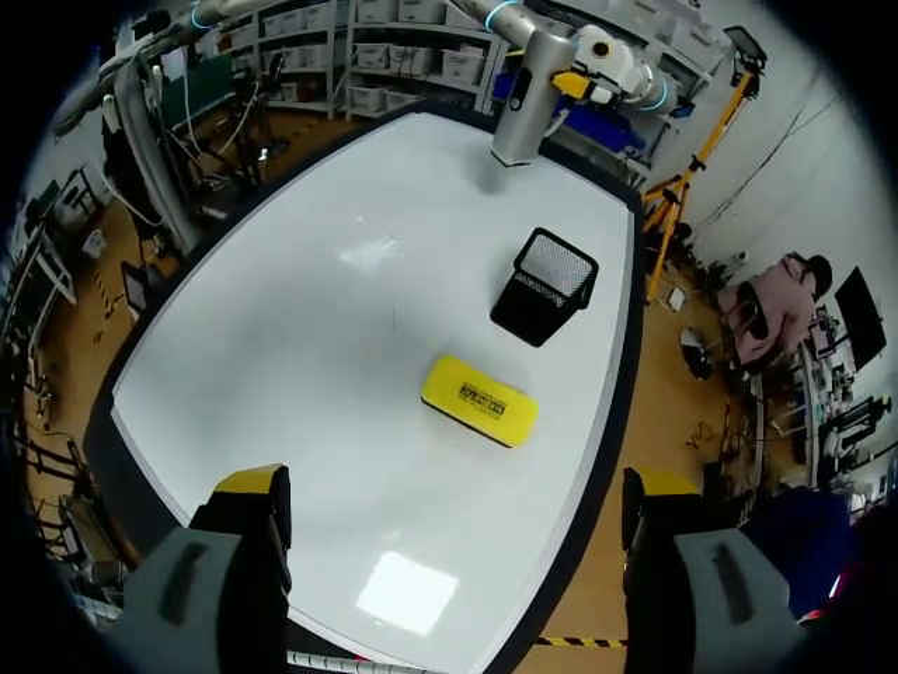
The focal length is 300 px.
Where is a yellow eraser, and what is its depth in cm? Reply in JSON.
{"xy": [481, 403], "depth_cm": 27.3}
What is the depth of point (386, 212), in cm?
39.2
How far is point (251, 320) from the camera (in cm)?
28.8
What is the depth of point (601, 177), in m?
0.589
